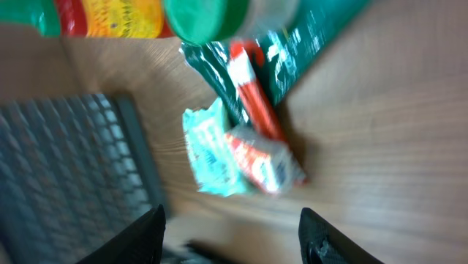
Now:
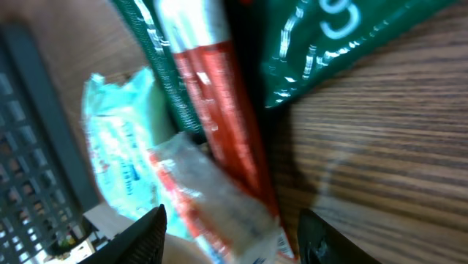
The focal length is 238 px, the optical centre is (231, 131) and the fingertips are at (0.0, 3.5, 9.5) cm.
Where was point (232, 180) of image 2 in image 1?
[266, 136]
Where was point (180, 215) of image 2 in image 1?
[243, 159]
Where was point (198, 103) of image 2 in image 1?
[247, 106]
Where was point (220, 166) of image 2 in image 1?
[259, 132]
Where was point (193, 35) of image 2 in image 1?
[242, 78]
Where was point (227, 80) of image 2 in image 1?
[258, 94]
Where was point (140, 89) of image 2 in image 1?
[216, 108]
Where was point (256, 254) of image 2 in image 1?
[280, 158]
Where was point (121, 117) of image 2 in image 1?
[206, 125]
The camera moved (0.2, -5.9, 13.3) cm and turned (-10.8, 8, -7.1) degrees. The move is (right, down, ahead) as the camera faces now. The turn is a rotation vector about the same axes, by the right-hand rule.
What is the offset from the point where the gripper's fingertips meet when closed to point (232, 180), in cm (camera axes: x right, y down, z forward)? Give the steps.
Match in image 1: (266, 136)
Lens distortion: small
Corrected for the turn = (266, 136) rotated by (10.8, -8, 7.1) degrees = (235, 93)
Parallax in y = 93 - 180 = -87 px
Pixels from centre = 93 - 131 = -38 px
Depth = (focal length * move down - pixels from centre * move ahead) / parallax = (238 * (-5.9) - (-38) * 13.3) / (-87) = (-1404.2 - (-505.4)) / (-87) = -898.8 / (-87) = 10.3 cm
Right of the camera = (x - centre x) * depth / focal length = (232 - 231) * 10.3 / 238 = 0.0 cm
Down from the camera = (y - centre y) * depth / focal length = (180 - 131) * 10.3 / 238 = 2.1 cm
Offset = (right, down, depth) - fingertips = (0.0, 2.1, 10.3) - (0.0, 3.5, 9.5) = (0.0, -1.4, 0.8) cm
Between the fingers? maybe
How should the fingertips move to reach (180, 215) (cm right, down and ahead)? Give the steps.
Match in image 1: (243, 159)
Lens distortion: small
Corrected for the turn = (243, 159) rotated by (10.8, -8, 7.1) degrees = (209, 113)
Parallax in y = 113 - 215 = -102 px
Pixels from centre = 113 - 131 = -18 px
Depth = (focal length * move down - pixels from centre * move ahead) / parallax = (238 * (-5.9) - (-18) * 13.3) / (-102) = (-1404.2 - (-239.4)) / (-102) = -1164.8 / (-102) = 11.4 cm
Right of the camera = (x - centre x) * depth / focal length = (180 - 231) * 11.4 / 238 = -2.4 cm
Down from the camera = (y - centre y) * depth / focal length = (215 - 131) * 11.4 / 238 = 4.0 cm
Offset = (right, down, depth) - fingertips = (-2.4, 4.0, 11.4) - (0.0, 3.5, 9.5) = (-2.4, 0.5, 1.9) cm
Between the fingers? no
